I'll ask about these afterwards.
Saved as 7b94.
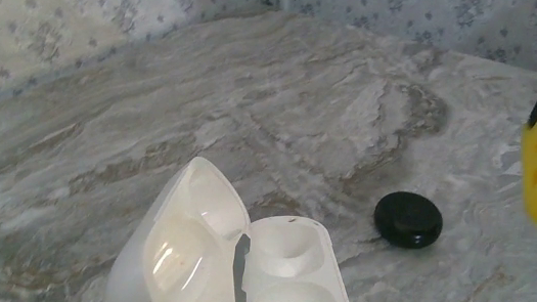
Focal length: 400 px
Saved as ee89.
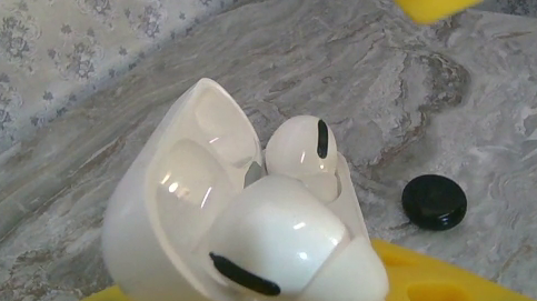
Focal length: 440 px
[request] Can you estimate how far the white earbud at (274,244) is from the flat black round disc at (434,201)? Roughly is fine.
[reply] 31 centimeters
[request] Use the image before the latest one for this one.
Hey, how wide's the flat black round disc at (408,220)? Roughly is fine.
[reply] 5 centimeters
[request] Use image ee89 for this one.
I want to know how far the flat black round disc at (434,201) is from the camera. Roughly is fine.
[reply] 34 centimeters
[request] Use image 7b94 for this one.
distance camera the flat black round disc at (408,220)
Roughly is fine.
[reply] 29 centimeters
